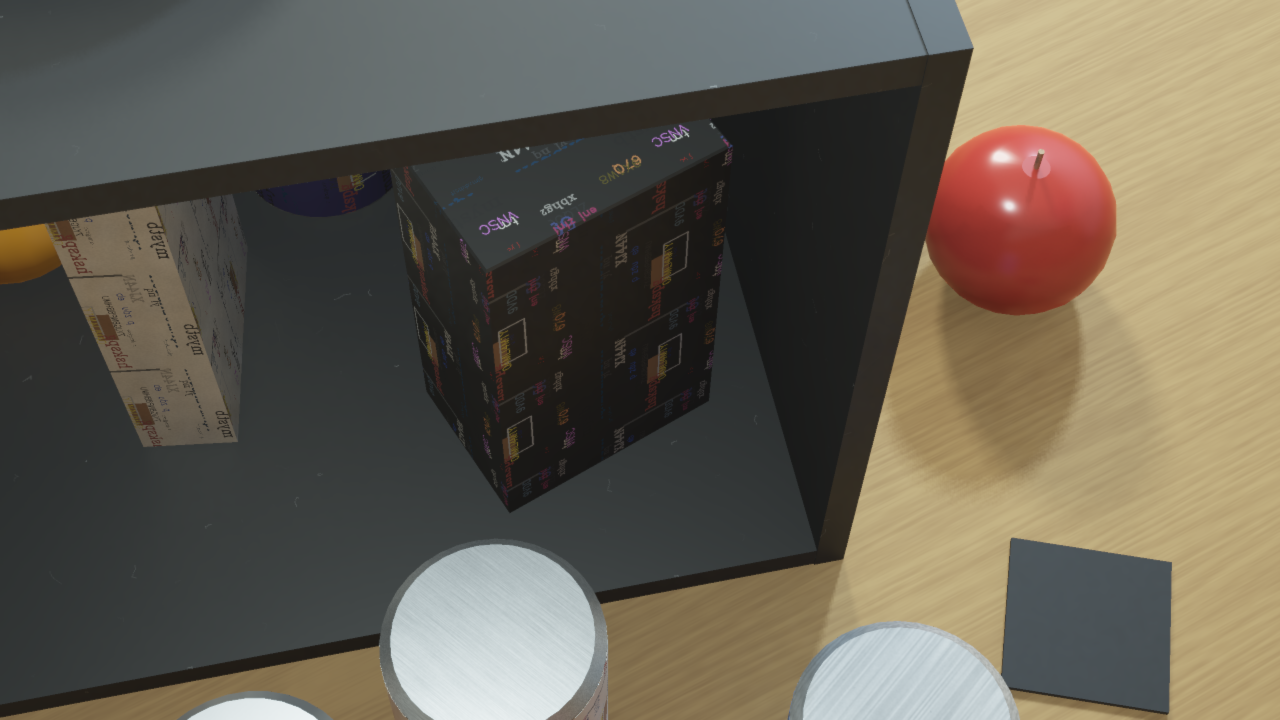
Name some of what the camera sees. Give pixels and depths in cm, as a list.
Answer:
- tile (1088, 626): 71.9 cm

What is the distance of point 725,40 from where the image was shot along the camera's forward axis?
47.4cm

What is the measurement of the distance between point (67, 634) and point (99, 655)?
16mm

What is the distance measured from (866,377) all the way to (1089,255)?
0.18m

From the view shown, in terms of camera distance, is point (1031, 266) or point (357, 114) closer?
point (357, 114)

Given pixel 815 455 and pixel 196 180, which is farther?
pixel 815 455

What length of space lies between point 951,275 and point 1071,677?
171 millimetres

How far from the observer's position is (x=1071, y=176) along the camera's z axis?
74.6cm

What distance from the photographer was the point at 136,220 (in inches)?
24.12

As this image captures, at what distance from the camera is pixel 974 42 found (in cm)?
87.6

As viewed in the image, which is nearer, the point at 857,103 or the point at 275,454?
the point at 857,103

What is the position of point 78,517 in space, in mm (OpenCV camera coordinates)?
(-220, 62, 726)

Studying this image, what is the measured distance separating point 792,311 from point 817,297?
0.151 ft

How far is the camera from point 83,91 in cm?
46.3

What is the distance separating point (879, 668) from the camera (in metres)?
0.59

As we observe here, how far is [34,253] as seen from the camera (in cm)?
74.5

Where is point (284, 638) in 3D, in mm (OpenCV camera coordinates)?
(-135, 105, 701)

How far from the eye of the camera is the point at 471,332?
64.0 centimetres
